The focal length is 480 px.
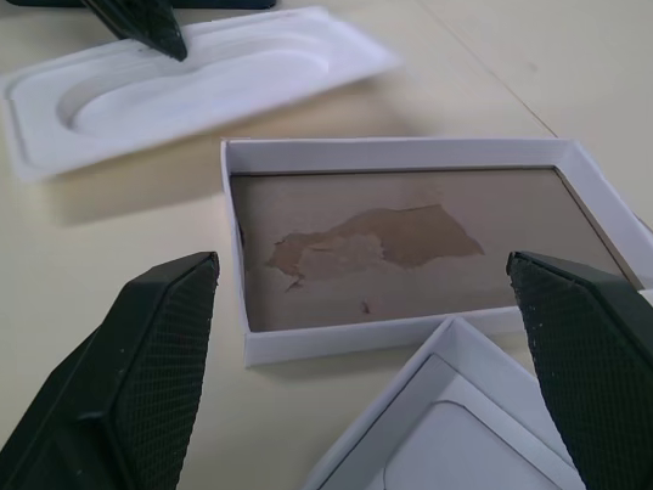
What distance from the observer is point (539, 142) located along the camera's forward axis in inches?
9.86

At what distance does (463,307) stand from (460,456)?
0.06m

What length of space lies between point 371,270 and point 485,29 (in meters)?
0.24

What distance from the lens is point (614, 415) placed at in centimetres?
6.7

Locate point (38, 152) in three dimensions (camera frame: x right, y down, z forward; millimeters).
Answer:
(-121, -39, 197)

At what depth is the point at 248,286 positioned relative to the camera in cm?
18.6

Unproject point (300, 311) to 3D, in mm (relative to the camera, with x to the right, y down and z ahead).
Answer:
(-10, 25, 183)

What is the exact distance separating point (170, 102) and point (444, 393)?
183 mm

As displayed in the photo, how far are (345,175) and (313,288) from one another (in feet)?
0.22

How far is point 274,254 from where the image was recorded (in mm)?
198

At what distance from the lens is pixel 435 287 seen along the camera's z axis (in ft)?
0.65

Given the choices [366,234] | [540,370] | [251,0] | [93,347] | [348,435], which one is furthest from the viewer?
[251,0]

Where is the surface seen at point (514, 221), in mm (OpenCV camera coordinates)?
(90, -11, 230)

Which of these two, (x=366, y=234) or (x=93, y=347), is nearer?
(x=93, y=347)

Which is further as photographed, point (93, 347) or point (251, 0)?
point (251, 0)

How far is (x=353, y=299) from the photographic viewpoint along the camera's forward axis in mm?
190

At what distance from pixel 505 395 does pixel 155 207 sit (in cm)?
15.8

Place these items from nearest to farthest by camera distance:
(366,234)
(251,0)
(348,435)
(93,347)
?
(93,347) < (348,435) < (366,234) < (251,0)

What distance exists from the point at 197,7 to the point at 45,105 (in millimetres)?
129

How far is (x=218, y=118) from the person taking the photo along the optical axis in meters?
0.23

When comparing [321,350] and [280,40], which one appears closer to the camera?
[321,350]

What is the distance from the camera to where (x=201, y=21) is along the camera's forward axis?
0.29m

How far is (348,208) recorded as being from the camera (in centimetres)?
22.0
